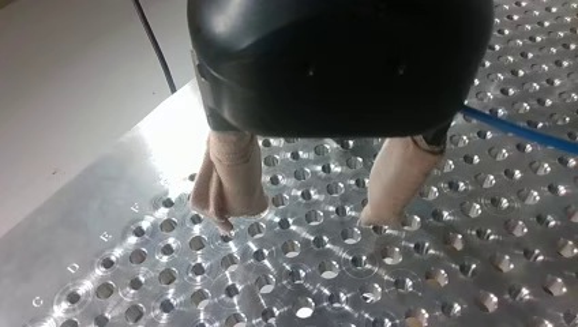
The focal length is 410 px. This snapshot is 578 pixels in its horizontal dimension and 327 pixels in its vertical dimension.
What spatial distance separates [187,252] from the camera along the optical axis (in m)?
0.195

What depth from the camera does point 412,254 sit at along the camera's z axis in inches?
7.18

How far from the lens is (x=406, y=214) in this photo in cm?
19.6

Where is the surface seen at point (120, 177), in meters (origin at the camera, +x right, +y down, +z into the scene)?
(-0.096, 0.001, 0.231)

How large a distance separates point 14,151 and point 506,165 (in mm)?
1460

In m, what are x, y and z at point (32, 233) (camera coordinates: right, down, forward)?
(-0.134, 0.029, 0.212)

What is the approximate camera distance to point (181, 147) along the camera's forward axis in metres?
0.241

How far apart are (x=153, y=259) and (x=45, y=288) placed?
50mm

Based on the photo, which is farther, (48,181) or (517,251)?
(48,181)

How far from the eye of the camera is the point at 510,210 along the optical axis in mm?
191

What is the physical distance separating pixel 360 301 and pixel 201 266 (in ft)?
0.240

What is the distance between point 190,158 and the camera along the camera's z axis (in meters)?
0.235

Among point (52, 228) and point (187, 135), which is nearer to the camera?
point (52, 228)

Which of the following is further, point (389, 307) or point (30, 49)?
point (30, 49)

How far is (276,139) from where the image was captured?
0.237 meters

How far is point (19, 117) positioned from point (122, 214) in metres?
1.461

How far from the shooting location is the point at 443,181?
0.205 metres
